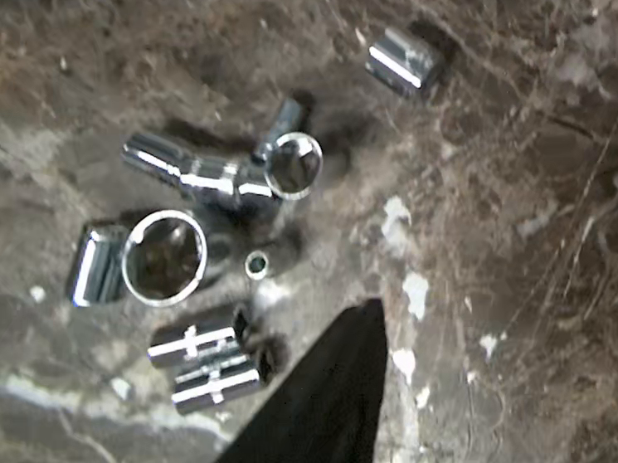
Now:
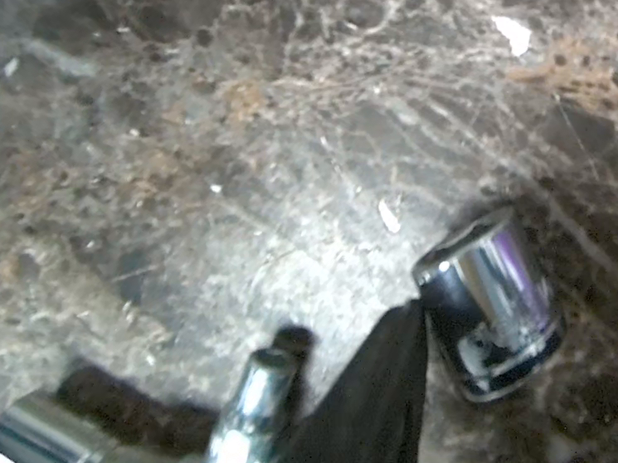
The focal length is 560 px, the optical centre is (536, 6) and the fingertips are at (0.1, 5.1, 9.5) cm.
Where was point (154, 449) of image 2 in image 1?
[224, 148]
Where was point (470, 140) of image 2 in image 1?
out of view
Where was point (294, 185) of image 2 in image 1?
[308, 21]
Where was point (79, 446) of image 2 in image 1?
[179, 148]
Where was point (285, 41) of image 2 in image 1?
out of view
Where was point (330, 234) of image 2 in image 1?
[327, 45]
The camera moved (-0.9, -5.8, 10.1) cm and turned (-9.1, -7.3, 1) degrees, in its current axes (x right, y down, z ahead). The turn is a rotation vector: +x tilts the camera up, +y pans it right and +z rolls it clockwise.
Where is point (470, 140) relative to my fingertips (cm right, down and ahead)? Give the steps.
Same point in image 1: out of view, so can't triangulate
Depth by eye ≈ 10.6 cm
Right of the camera = (x - centre x) * depth / focal length = (470 - 536) * 10.6 / 560 = -1.2 cm
Down from the camera = (y - centre y) * depth / focal length = (140 - 6) * 10.6 / 560 = 2.5 cm
From the fingertips = (right, down, depth) - fingertips = (-1.2, 2.5, 10.6) - (0.1, 5.1, 9.5) = (-1.3, -2.6, 1.1) cm
Would closing now pinch that exact spot? no
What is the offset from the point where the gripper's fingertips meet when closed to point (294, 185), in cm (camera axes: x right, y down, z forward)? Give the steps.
Same point in image 1: (308, 21)
Lens distortion: small
Corrected for the turn = (308, 21) rotated by (9.1, 7.3, -1) degrees = (386, -64)
Disparity in y = -64 - 185 = -249 px
Pixels from centre = -64 - 6 = -70 px
Depth = (focal length * move down - pixels from centre * move ahead) / disparity = (560 * (-5.8) - (-70) * 10.1) / (-249) = (-3248 - (-707)) / (-249) = -2541 / (-249) = 10.2 cm
Right of the camera ≈ -4.4 cm
Down from the camera ≈ 3.0 cm
From the fingertips = (right, down, depth) - fingertips = (-4.4, 3.0, 10.2) - (0.1, 5.1, 9.5) = (-4.5, -2.1, 0.7) cm
Would closing now pinch that exact spot? maybe
